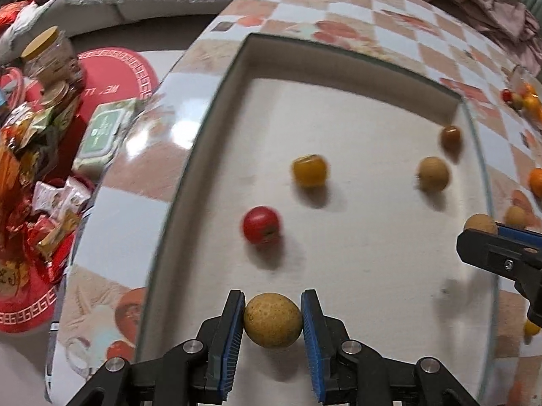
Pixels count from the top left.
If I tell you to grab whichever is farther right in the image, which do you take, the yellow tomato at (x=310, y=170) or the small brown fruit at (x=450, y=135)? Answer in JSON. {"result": "the small brown fruit"}
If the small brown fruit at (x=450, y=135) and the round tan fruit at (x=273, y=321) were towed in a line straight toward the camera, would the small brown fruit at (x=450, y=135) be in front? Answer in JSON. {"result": "no"}
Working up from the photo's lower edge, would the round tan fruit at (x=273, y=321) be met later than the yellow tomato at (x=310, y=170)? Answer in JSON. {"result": "no"}
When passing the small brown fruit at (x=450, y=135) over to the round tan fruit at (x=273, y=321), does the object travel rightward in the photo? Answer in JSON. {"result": "no"}
